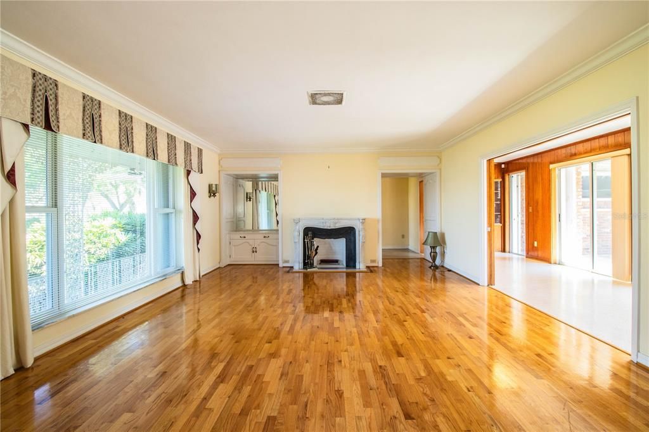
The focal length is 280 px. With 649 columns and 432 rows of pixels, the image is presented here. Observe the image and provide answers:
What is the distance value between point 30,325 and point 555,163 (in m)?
8.70

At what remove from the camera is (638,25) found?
6.68 feet

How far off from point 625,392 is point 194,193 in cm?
542

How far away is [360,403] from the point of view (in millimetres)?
1738

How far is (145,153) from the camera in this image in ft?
11.8

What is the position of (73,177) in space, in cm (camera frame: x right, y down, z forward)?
(-248, -38, 276)

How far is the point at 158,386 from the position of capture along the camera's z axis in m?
1.94

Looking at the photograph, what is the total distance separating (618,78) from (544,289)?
3097 mm

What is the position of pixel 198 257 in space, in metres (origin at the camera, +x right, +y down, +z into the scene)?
(-2.27, 0.74, 5.02)

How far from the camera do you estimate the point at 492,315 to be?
324 centimetres

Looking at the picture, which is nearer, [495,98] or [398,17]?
[398,17]

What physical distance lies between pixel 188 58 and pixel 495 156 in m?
4.16

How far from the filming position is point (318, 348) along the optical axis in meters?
2.45

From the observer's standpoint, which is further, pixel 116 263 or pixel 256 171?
pixel 256 171

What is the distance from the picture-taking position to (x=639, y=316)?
2172 mm

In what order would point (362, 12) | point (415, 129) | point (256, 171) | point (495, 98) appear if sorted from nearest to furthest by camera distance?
point (362, 12)
point (495, 98)
point (415, 129)
point (256, 171)

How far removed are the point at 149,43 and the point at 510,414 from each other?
356 centimetres

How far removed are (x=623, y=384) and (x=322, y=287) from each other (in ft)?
11.1

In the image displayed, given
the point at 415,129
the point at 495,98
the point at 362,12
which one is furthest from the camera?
the point at 415,129

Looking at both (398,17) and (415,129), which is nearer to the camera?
(398,17)

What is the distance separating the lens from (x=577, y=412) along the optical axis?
5.44 ft

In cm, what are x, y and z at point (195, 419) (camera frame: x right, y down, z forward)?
(-74, 117, 161)

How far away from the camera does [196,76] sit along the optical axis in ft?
9.01
